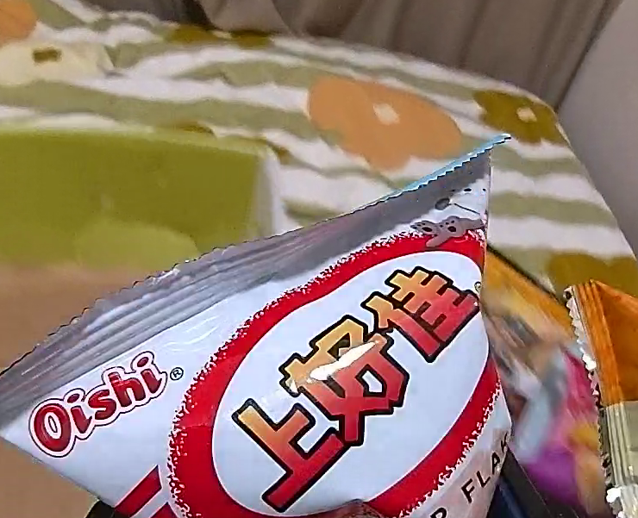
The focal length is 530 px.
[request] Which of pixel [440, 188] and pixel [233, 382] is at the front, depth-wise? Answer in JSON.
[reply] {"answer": "pixel [233, 382]"}
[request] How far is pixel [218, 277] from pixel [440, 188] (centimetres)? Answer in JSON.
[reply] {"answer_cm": 4.3}
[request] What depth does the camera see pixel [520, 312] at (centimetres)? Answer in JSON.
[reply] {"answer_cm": 37.6}
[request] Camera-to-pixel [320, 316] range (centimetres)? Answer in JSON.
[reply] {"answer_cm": 7.9}
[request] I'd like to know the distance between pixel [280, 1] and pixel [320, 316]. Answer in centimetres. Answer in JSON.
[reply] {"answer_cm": 132.2}
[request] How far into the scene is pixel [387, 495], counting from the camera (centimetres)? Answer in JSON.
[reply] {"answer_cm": 7.1}
